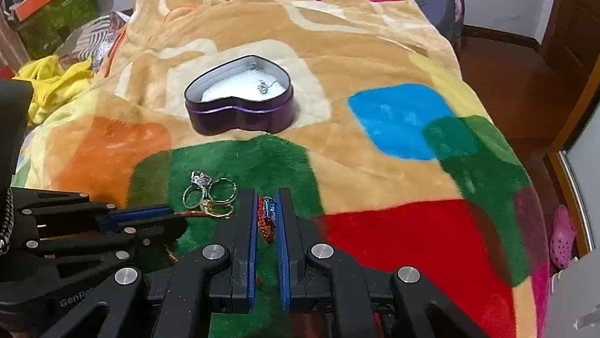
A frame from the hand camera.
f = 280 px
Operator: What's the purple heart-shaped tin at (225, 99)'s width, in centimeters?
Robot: 10.1cm.
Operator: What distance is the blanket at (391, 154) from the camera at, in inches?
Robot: 7.9in.
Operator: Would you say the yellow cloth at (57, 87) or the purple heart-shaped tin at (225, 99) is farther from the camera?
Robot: The yellow cloth.
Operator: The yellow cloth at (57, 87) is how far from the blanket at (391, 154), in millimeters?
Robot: 657mm.
